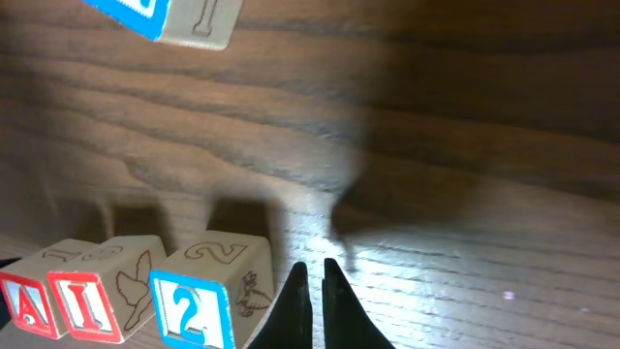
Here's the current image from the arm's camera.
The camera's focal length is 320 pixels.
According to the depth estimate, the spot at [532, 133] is 8.3cm from the camera.
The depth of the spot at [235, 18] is 9.9cm.
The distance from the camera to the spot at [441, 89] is 8.7cm.
